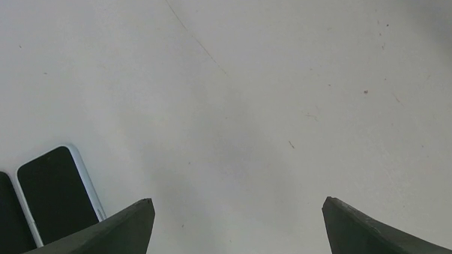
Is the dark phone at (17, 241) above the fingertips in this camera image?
No.
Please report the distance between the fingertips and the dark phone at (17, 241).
About 0.313 meters.
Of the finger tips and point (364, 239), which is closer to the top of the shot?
The finger tips.
